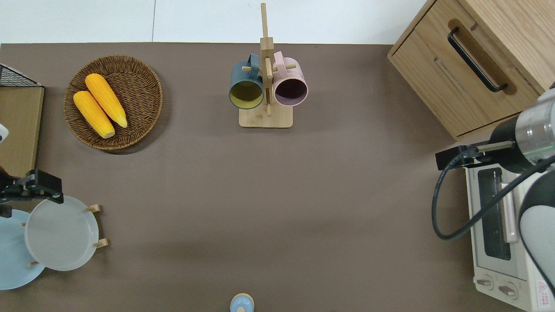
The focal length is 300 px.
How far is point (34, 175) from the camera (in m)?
0.468
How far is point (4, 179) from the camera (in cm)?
44.4
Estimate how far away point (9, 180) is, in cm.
45.1
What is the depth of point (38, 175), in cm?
47.3
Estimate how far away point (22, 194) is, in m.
0.485
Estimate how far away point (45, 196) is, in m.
0.509
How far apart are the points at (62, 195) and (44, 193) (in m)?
0.043
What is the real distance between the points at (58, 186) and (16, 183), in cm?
5.8
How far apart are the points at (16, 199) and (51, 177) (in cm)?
5.7
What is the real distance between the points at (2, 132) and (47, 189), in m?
0.119
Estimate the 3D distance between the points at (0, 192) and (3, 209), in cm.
12.9
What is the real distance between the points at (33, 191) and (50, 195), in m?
0.025
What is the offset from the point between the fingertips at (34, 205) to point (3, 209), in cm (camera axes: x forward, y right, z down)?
-2.0, -3.9, 0.4
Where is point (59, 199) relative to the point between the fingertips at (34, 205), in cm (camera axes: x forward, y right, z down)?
-0.6, 5.0, -1.2
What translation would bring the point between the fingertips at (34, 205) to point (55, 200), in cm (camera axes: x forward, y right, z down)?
-1.6, 4.9, -1.1
